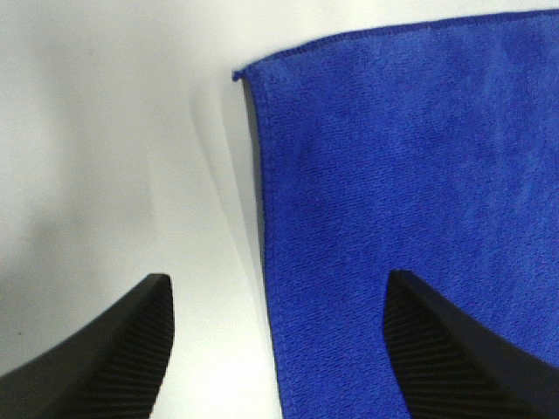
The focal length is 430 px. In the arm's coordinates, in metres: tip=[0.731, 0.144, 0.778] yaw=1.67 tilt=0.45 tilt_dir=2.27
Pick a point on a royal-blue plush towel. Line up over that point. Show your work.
Royal-blue plush towel: at (410, 135)
Spot straight below the gripper: (227, 257)
Offset right in the picture ≈ 0.087 m
Offset up in the picture ≈ 0.049 m
Picture right, in the arm's axes = (cos(yaw), sin(yaw)) = (cos(1.67), sin(1.67)) = (-0.099, 0.995)
Picture up, in the arm's axes = (-sin(yaw), cos(yaw)) = (-0.995, -0.099)
Move = offset right * picture right + offset up * picture up = 0.087 * (-0.099, 0.995) + 0.049 * (-0.995, -0.099) = (-0.057, 0.082) m
Goal = tip + move = (0.731, 0.144) + (-0.057, 0.082) = (0.674, 0.226) m
Length of the move = sqrt((-0.057)^2 + 0.082^2) = 0.100 m
Lined up already (within 0.02 m)? 0.100 >= 0.02, so no
